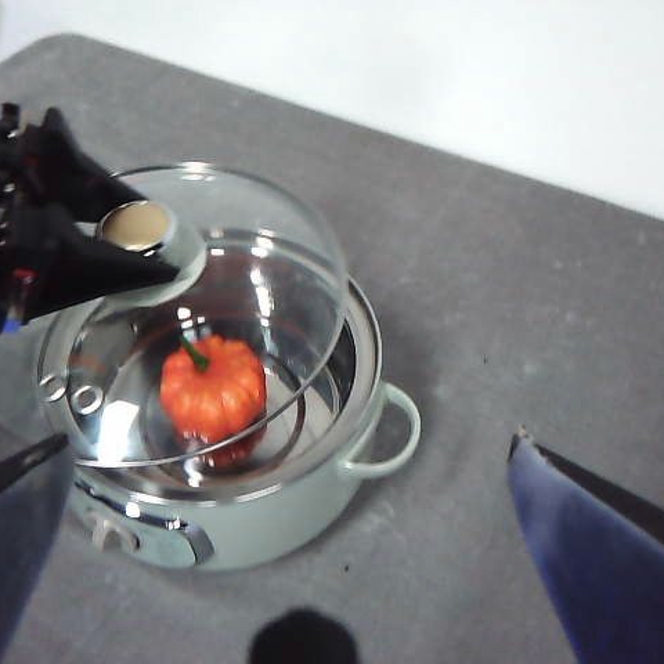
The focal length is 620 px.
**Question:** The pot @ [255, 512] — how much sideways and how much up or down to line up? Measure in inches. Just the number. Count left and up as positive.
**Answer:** 0.9, -6.7

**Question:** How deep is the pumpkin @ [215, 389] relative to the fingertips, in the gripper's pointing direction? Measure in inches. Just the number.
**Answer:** 11.3

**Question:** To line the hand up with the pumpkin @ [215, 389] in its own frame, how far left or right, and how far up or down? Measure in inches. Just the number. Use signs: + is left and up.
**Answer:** 2.2, -5.1

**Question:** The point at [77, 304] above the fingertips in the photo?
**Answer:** yes

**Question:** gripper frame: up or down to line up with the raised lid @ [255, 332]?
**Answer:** down

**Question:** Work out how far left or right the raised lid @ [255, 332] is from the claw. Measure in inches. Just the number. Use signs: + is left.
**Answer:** 1.2

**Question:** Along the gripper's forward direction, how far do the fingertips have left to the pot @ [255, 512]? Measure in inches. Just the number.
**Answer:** 7.9

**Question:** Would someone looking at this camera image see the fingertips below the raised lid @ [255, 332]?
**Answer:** yes

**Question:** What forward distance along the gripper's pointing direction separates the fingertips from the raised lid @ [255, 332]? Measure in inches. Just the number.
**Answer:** 14.9

